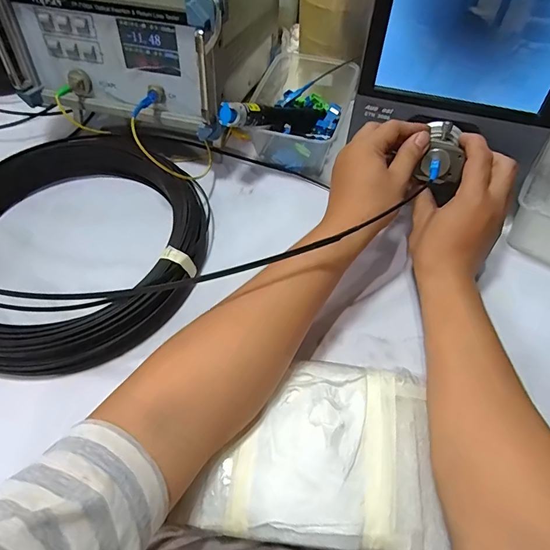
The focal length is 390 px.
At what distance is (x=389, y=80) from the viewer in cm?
41.7

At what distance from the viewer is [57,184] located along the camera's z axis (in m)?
0.52

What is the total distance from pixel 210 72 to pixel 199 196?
0.14 m

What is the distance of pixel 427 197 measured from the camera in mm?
409

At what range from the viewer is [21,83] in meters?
0.50

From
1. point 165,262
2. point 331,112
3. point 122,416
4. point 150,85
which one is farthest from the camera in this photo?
point 331,112

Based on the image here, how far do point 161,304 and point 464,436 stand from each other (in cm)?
29.5

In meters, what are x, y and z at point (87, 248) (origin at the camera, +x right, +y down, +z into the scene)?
(-0.233, -0.033, 0.490)

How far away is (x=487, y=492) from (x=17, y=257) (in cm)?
52.5

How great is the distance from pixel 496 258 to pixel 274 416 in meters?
0.31

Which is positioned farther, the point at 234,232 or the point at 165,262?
the point at 234,232

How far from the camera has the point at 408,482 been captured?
308 mm

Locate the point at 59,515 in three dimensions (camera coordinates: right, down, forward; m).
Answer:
(-0.114, 0.127, 0.209)

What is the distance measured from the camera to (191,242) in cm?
43.1

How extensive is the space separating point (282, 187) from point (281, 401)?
0.951 feet

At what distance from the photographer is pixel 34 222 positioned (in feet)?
1.63

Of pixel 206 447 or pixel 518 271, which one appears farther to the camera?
pixel 518 271

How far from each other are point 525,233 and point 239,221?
0.34 meters

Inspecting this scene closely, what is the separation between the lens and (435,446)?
1.045 ft

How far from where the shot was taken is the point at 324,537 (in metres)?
0.29

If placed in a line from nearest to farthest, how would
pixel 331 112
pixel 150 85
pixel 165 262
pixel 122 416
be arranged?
pixel 122 416 < pixel 165 262 < pixel 150 85 < pixel 331 112

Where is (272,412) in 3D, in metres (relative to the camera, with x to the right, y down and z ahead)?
(-0.002, 0.116, 0.331)

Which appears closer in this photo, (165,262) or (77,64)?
(165,262)
